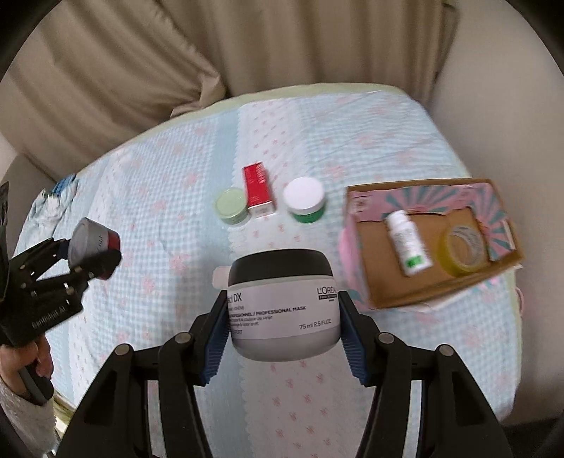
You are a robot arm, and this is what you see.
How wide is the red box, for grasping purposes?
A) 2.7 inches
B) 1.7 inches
B
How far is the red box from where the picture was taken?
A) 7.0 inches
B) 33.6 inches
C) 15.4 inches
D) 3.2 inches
C
